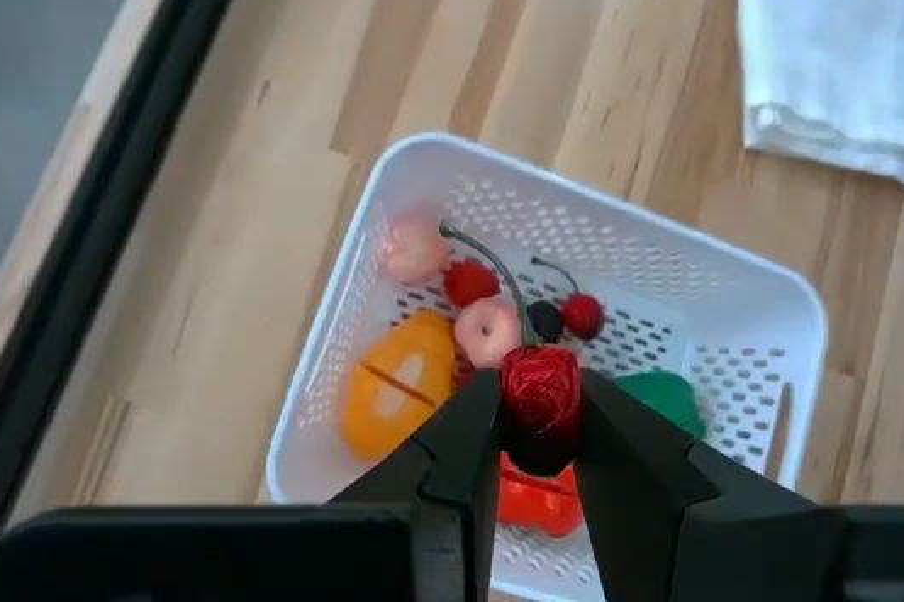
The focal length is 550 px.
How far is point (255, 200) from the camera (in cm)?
27.0
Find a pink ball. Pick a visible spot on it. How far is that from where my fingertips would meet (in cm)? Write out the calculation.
Where the fingertips would meet: at (544, 397), depth ≈ 11.0 cm
Pink ball: at (491, 331), depth ≈ 24.9 cm
Ahead = object depth − fingertip depth = 24.9 − 11.0 = 13.9 cm
Right of the fingertips ≈ -1.1 cm
Down from the fingertips ≈ -0.6 cm
Distance = √(ahead² + right² + down²) = √(13.9² + (-1.1)² + (-0.6)²) = 14.0 cm
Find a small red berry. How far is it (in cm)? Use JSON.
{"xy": [468, 284], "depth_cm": 26.5}
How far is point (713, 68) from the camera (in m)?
0.325
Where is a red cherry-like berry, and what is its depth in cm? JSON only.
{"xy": [580, 314], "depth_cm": 27.5}
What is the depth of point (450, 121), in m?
0.292
